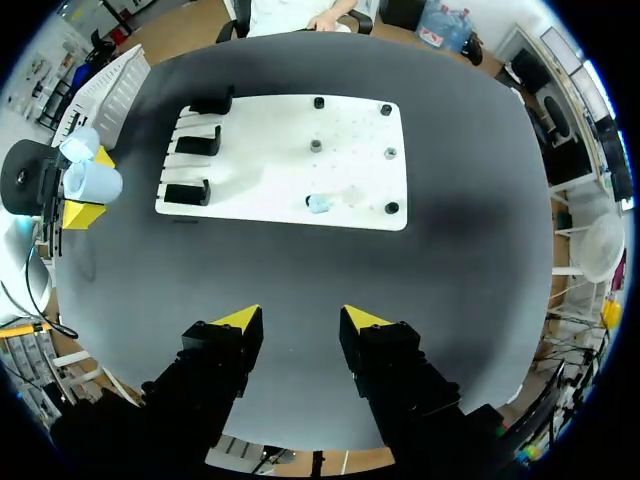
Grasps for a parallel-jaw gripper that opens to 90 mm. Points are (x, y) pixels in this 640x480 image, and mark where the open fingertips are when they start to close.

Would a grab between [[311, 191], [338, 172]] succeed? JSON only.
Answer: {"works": false, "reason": "finger_hits_object"}

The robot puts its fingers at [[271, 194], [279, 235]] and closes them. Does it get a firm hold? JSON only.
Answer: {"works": false, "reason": "misses"}

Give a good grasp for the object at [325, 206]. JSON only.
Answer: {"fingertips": [[314, 186], [321, 225]]}

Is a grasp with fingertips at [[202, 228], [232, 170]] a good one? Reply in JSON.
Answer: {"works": true}

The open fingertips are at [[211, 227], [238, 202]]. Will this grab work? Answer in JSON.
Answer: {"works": false, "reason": "slips"}

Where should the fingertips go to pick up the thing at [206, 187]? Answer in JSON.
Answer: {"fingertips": [[197, 185], [233, 216]]}

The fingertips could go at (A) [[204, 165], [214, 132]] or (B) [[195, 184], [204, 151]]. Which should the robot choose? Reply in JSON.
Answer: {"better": "A", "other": "finger_hits_object"}

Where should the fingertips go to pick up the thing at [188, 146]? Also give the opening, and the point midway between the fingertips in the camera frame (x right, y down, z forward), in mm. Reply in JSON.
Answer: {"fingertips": [[200, 165], [209, 133]], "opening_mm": 43, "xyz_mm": [-121, -100, 213]}

